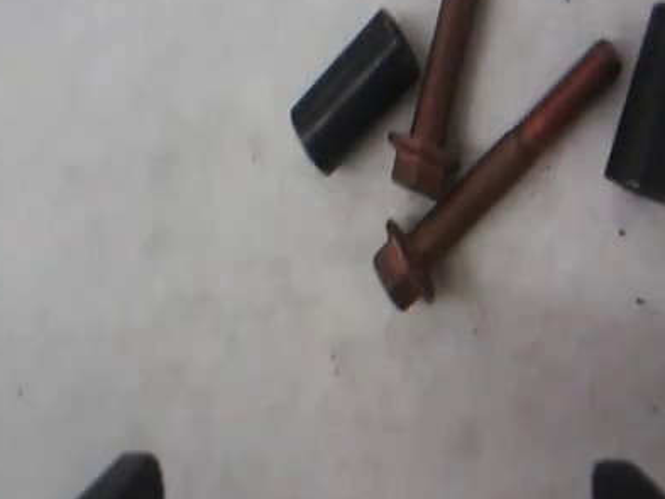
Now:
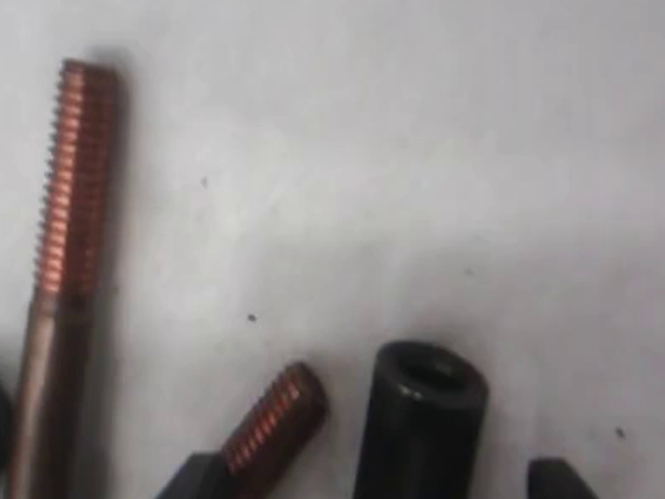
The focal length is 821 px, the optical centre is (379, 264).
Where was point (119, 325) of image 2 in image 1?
[483, 4]
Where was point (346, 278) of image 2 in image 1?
out of view
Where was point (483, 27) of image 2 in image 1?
out of view
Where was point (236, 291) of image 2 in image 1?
out of view
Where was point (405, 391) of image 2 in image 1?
out of view
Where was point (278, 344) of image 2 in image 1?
[581, 20]
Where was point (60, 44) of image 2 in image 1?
out of view
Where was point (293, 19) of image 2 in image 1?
out of view
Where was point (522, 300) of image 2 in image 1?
out of view
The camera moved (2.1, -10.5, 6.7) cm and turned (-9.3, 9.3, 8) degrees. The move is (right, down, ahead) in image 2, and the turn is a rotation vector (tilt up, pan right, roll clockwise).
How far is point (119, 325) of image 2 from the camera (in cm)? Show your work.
Same point in image 1: (483, 4)
Lens distortion: small
Corrected for the turn = (483, 4) rotated by (9.3, -9.3, -8) degrees = (303, -154)
Parallax in y = -154 - 325 = -479 px
Pixels from centre = -154 - 264 = -418 px
Depth = (focal length * move down - pixels from centre * move ahead) / parallax = (821 * (-10.5) - (-418) * 6.7) / (-479) = (-8620.5 - (-2800.6)) / (-479) = -5819.9 / (-479) = 12.2 cm
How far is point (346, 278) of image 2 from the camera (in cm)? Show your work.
Same point in image 1: out of view, so can't triangulate
Depth ≈ 11.9 cm
